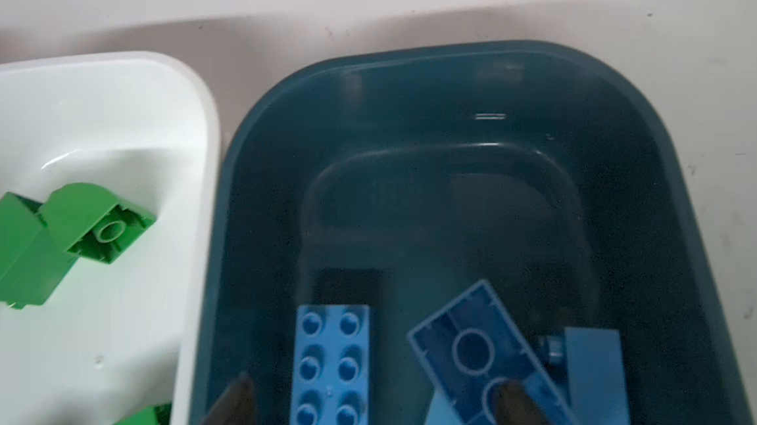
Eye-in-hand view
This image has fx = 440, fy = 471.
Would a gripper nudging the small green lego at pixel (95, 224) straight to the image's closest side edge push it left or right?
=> Left.
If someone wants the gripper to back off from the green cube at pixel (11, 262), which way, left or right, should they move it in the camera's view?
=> Right.
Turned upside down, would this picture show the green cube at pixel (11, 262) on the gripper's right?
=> Yes.
